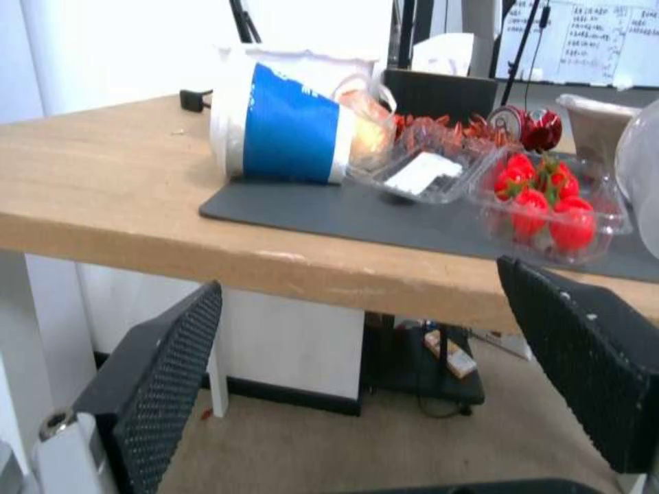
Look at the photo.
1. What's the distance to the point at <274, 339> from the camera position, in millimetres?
1015
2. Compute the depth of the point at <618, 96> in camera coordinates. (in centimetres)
238.8
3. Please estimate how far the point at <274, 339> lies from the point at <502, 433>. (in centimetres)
75.1
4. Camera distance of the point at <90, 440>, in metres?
0.062
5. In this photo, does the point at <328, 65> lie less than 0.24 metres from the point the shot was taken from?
No
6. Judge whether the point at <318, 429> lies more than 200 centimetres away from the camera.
No
